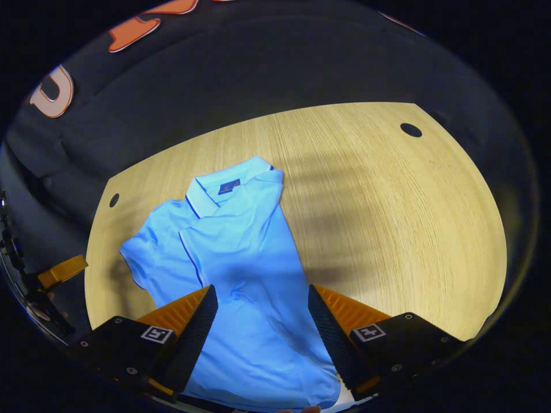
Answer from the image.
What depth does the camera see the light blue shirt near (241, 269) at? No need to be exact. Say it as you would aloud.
two hundred thirty-seven millimetres

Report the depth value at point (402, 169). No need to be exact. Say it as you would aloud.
two hundred seventy-two millimetres

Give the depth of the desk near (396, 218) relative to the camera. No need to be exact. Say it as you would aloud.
two hundred thirty-five millimetres

